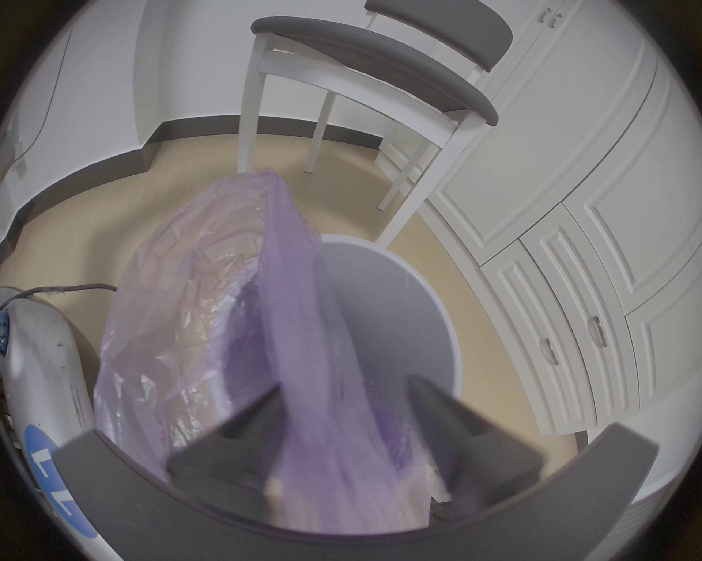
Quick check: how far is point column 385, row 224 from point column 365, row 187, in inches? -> 9.1 in
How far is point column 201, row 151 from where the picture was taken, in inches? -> 20.9 in
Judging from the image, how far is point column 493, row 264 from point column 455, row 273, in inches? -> 6.0 in
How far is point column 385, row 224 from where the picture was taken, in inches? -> 26.5 in
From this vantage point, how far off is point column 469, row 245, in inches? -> 25.6 in
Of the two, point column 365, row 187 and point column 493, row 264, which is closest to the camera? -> point column 493, row 264
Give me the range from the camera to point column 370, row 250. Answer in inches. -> 8.3 in
